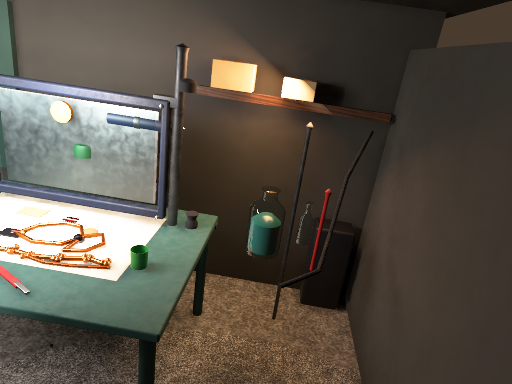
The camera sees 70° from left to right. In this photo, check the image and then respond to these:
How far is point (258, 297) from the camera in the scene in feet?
9.711

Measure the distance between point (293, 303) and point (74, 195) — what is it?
182.2 cm

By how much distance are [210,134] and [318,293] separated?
4.952ft

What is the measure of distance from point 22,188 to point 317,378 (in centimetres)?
218.8

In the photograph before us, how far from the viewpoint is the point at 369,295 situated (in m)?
2.429

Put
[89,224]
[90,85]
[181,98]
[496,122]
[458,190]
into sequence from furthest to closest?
[90,85] > [89,224] > [181,98] > [458,190] > [496,122]

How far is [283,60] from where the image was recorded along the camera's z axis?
8.261 ft

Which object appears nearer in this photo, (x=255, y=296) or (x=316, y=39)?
(x=316, y=39)

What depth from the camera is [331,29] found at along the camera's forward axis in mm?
2421

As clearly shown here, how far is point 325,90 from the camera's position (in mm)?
2557

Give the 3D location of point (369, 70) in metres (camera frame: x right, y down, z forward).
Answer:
(0.777, -0.832, 2.483)

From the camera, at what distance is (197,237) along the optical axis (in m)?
2.159

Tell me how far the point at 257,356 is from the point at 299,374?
28.9 centimetres

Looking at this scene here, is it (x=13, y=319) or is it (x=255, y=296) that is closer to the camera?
(x=13, y=319)

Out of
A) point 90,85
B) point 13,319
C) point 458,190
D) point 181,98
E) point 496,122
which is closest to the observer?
point 496,122

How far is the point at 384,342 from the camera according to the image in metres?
2.020

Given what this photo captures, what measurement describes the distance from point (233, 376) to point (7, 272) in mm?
1372

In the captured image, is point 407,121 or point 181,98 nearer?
point 181,98

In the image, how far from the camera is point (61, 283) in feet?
5.280

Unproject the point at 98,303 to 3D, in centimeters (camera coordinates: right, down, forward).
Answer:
(-66.1, 46.8, 152.3)

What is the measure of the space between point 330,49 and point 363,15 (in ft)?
0.940

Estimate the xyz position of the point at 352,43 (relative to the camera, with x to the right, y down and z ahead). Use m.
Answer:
(0.648, -0.998, 2.437)

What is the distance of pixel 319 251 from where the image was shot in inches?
108.66
